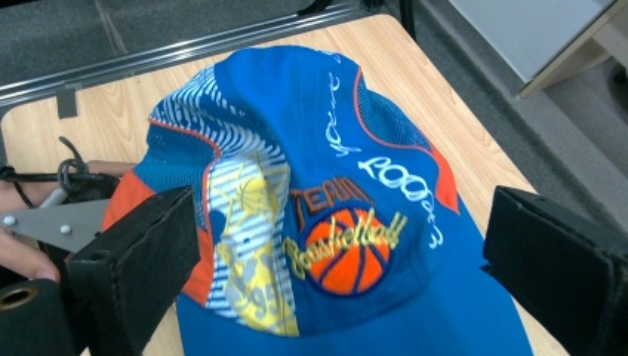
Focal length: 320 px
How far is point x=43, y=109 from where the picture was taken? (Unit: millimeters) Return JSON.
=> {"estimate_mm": 407}
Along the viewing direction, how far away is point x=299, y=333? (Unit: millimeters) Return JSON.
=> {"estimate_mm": 121}
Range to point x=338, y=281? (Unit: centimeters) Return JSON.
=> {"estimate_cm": 11.1}
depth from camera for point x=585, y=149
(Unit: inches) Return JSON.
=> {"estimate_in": 51.9}
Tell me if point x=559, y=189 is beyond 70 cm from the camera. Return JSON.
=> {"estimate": true}
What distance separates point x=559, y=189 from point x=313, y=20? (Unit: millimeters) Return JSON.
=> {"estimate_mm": 1228}
